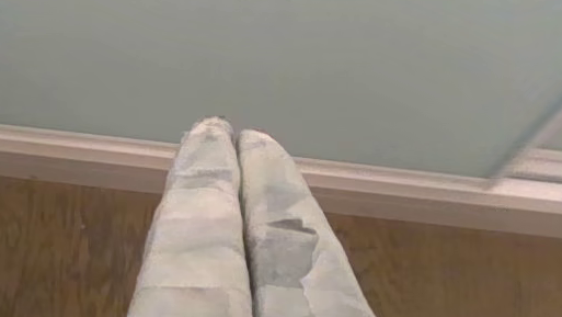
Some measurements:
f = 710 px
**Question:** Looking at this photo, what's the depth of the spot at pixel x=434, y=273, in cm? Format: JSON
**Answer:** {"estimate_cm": 76.6}

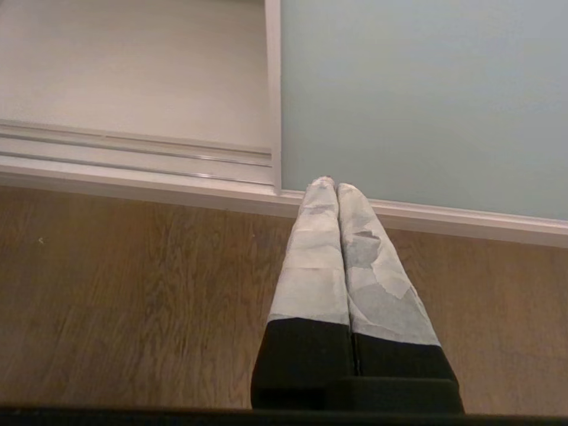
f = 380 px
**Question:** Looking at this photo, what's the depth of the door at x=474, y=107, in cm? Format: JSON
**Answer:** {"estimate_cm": 46.7}

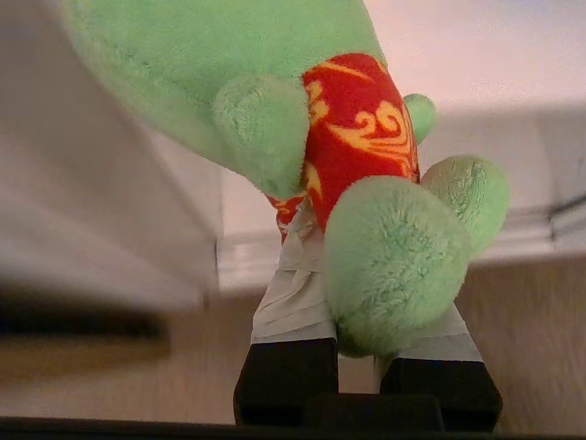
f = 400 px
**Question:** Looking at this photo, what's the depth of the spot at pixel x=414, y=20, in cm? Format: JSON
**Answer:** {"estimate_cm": 43.8}

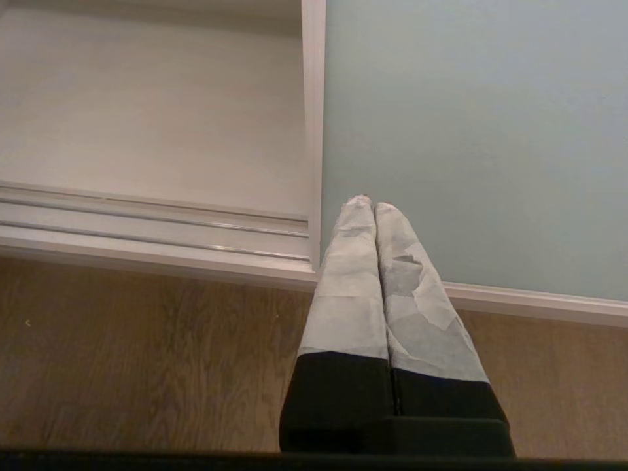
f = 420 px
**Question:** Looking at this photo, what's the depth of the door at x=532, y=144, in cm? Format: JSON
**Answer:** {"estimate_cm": 36.1}

